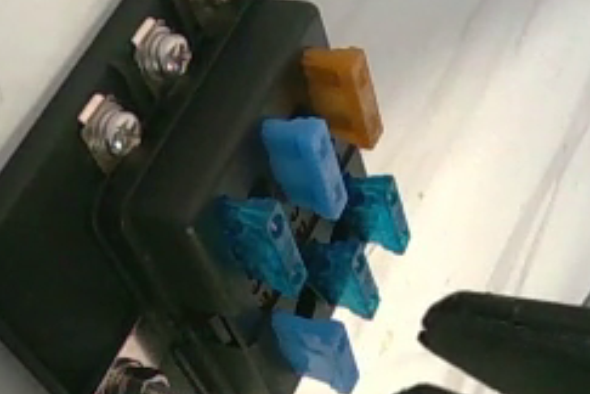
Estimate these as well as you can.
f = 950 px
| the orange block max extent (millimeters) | 15 |
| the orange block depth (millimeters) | 143 |
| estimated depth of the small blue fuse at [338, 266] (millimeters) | 156 |
